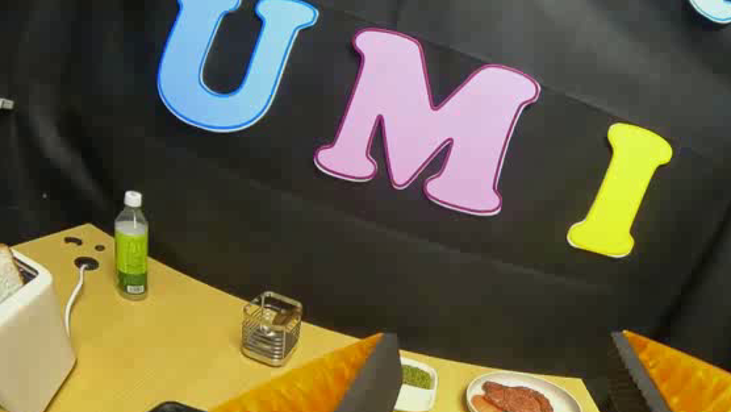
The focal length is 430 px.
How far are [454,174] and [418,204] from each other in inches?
3.60

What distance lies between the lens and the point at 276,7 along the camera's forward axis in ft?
2.456

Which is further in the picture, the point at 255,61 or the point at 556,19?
the point at 255,61

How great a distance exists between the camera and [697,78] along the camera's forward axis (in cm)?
65.5

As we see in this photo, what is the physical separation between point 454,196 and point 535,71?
30.7cm

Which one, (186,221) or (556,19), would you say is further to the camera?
(186,221)

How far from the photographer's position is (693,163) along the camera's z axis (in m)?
0.698

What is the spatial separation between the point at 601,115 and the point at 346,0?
1.813 ft

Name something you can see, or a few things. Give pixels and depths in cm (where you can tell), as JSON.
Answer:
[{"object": "plate", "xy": [565, 400], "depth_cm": 61.1}, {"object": "wire holder", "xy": [272, 328]}, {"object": "green bottle", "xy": [132, 245]}, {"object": "small white dish", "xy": [416, 385], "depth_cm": 64.7}, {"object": "toaster", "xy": [9, 332]}]

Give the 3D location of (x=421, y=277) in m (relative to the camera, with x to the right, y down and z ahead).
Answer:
(0.102, 0.157, 0.819)

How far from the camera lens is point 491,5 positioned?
69.3 centimetres

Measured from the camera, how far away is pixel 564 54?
2.269 ft

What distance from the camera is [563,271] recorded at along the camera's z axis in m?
0.783

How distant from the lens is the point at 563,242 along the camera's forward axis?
77.0 centimetres

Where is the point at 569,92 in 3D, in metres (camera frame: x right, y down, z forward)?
(0.371, -0.242, 0.706)

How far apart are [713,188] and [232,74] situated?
3.423 ft

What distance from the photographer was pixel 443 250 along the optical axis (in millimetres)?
802

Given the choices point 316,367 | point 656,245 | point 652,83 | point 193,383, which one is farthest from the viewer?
point 656,245
